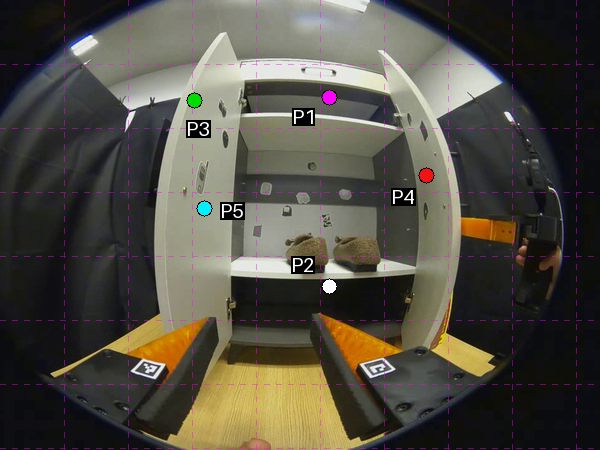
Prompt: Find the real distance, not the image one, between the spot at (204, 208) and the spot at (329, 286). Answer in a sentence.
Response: Between the spot at (204, 208) and the spot at (329, 286), the distance is 60.4cm.

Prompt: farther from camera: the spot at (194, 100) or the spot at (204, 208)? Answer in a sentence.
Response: Comparing the spot at (204, 208) and the spot at (194, 100), the more distant object is the spot at (204, 208).

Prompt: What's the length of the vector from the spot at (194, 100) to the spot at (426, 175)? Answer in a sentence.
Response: The real-world distance between the spot at (194, 100) and the spot at (426, 175) is approximately 51.4cm.

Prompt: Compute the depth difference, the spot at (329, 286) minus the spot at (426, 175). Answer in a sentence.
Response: Behind the spot at (426, 175), at a greater camera distance, sits the spot at (329, 286), by 30.5cm.

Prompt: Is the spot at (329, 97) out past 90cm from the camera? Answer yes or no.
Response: no

